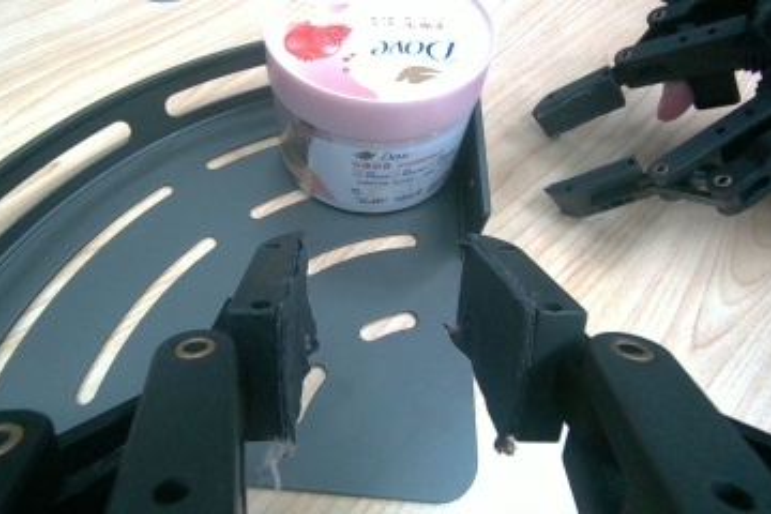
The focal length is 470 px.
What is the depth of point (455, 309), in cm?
20.4
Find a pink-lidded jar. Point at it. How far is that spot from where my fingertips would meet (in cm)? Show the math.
Where the fingertips would meet: pixel (382, 288), depth ~ 11.4 cm
Pink-lidded jar: pixel (378, 61), depth ~ 18.0 cm
Ahead = object depth - fingertip depth = 18.0 - 11.4 = 6.6 cm
Right of the fingertips ~ 0.4 cm
Down from the fingertips ~ -8.4 cm
Distance = sqrt(ahead**2 + right**2 + down**2) = sqrt(6.6**2 + 0.4**2 + (-8.4)**2) = 10.7 cm
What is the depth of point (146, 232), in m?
0.220
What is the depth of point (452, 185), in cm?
23.9
